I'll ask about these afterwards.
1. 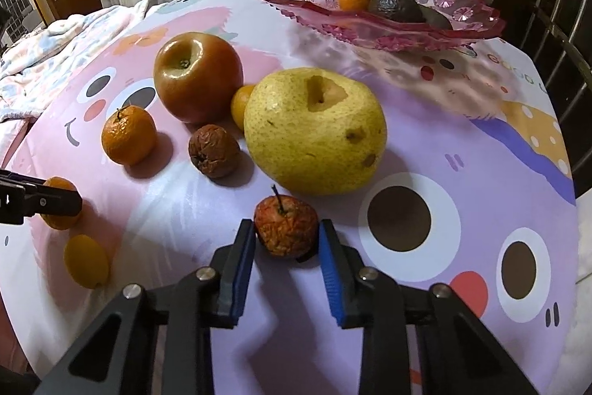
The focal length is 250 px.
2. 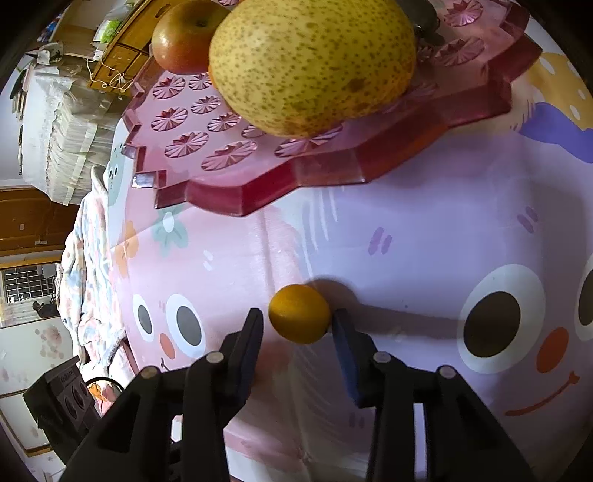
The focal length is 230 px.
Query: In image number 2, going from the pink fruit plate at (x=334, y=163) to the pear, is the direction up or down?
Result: up
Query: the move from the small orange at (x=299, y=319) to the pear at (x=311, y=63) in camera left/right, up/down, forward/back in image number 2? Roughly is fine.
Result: right 0.00 m; up 0.08 m; back 0.07 m
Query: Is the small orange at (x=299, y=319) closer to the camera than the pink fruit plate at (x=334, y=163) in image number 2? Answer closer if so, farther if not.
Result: farther
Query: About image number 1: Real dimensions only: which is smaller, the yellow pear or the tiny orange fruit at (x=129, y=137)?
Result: the tiny orange fruit
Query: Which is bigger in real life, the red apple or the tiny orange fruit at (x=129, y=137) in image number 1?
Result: the red apple
